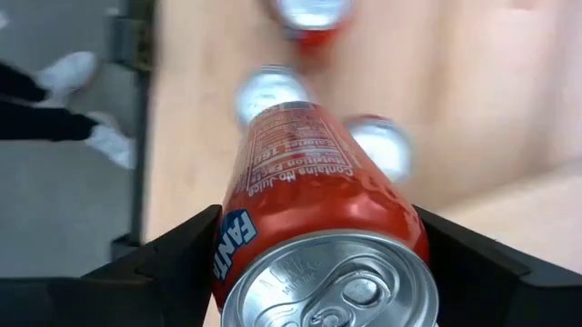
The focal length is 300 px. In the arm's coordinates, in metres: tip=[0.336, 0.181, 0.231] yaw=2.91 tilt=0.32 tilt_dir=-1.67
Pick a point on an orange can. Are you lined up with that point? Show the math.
Orange can: pixel (320, 255)
Going straight down, the gripper lands at: (316, 215)
Error right in the picture ≈ -0.002 m
Error up in the picture ≈ -0.001 m
Picture right, in the arm's axes = (cos(yaw), sin(yaw)) = (cos(2.91), sin(2.91)) = (-0.973, 0.230)
Picture up, in the arm's axes = (-sin(yaw), cos(yaw)) = (-0.230, -0.973)
Move = error right × picture right + error up × picture up = -0.002 × (-0.973, 0.230) + (-0.001) × (-0.230, -0.973) = (0.002, 0.001) m
Goal = tip + move = (0.336, 0.181) + (0.002, 0.001) = (0.338, 0.182) m
Distance to move = √(0.002² + 0.001²) = 0.002 m
Lined up (within 0.02 m)? 0.002 < 0.02, so yes
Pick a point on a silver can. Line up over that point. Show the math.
Silver can: pixel (342, 277)
Going straight down, the gripper lands at: (316, 215)
Error right in the picture ≈ 0.004 m
Error up in the picture ≈ -0.007 m
Picture right, in the arm's axes = (cos(yaw), sin(yaw)) = (cos(2.91), sin(2.91)) = (-0.973, 0.230)
Picture up, in the arm's axes = (-sin(yaw), cos(yaw)) = (-0.230, -0.973)
Move = error right × picture right + error up × picture up = 0.004 × (-0.973, 0.230) + (-0.007) × (-0.230, -0.973) = (-0.002, 0.008) m
Goal = tip + move = (0.336, 0.181) + (-0.002, 0.008) = (0.334, 0.189) m
Distance to move = √((-0.002)² + 0.008²) = 0.008 m
Lined up already (within 0.02 m)? 0.008 < 0.02, so yes
